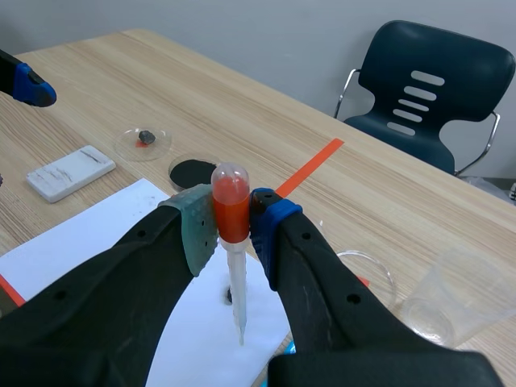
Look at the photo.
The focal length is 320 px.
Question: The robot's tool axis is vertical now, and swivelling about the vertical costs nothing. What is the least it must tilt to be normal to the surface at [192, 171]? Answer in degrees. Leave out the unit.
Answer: 2

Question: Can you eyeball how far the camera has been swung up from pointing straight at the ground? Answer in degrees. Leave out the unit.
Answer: 45

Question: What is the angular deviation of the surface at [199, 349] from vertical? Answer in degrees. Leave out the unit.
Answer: 89

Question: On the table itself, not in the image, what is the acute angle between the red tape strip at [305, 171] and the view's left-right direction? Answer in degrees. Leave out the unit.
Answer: 52

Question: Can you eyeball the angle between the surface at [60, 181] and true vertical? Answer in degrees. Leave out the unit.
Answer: 89

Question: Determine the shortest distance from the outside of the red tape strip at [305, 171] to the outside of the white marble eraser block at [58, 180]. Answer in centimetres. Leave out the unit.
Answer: 24.6

